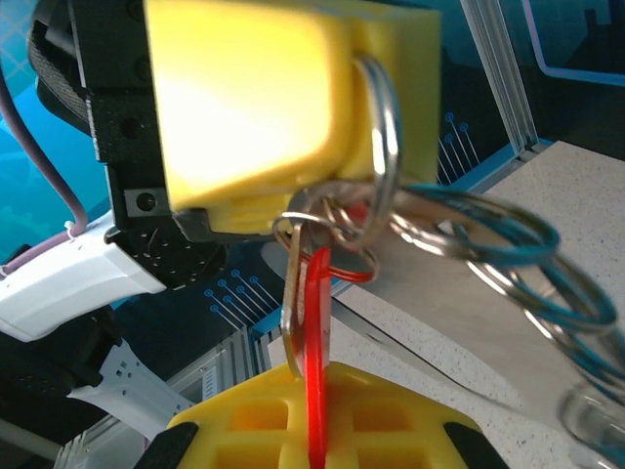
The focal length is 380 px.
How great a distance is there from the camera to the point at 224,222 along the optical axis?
66mm

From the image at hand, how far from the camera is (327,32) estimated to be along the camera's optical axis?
0.042 m

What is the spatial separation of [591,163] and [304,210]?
76.6 centimetres

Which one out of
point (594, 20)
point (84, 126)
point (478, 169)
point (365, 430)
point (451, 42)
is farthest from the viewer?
point (478, 169)

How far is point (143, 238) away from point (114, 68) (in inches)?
5.55

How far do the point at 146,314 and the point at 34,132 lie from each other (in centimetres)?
39.7

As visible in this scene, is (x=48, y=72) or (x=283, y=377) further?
(x=48, y=72)

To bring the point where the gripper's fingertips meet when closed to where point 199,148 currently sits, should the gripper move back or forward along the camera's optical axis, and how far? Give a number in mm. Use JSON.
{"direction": "back", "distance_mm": 38}

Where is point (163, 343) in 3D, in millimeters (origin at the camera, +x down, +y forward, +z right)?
(235, 853, -337)

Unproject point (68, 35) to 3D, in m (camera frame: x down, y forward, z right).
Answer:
(-0.084, 0.157, -0.102)

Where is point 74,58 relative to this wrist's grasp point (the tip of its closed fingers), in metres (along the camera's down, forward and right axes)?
(-0.111, 0.068, -0.103)

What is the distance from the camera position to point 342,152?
0.149ft

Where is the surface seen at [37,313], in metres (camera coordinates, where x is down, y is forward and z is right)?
(0.060, 0.302, -0.220)

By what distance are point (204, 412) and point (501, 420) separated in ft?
1.641

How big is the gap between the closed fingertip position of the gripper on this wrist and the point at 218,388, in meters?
0.769

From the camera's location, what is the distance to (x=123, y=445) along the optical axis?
82.8 cm

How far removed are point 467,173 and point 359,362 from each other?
0.477m

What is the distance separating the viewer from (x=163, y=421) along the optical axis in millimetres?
477

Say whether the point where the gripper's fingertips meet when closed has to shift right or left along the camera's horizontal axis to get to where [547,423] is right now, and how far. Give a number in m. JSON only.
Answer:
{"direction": "right", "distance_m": 0.259}

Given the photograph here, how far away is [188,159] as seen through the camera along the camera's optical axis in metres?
0.057

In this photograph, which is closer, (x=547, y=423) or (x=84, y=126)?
(x=84, y=126)

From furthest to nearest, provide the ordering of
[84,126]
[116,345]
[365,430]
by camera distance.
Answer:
[116,345]
[84,126]
[365,430]

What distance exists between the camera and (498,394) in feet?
1.578

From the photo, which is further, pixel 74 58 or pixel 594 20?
pixel 594 20

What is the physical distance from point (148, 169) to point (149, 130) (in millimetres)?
12

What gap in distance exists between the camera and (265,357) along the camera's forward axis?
783 mm

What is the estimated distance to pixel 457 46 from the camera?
2.270 feet
